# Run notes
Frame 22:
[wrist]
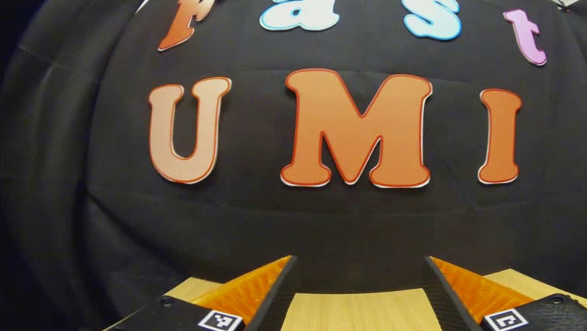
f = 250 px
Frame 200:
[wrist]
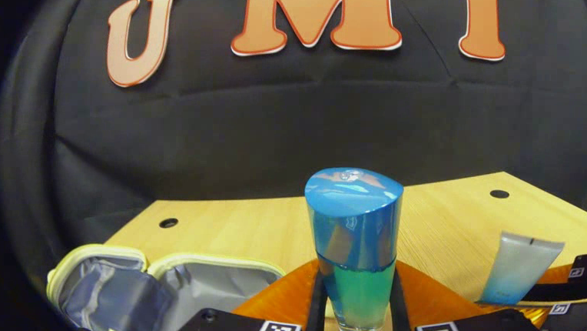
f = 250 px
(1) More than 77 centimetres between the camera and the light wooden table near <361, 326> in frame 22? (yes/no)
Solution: no
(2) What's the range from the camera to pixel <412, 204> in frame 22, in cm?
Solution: 61.1 centimetres
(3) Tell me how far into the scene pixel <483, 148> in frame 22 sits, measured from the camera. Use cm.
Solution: 55.9 centimetres
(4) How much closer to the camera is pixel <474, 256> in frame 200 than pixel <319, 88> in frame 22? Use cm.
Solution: 29.9 centimetres
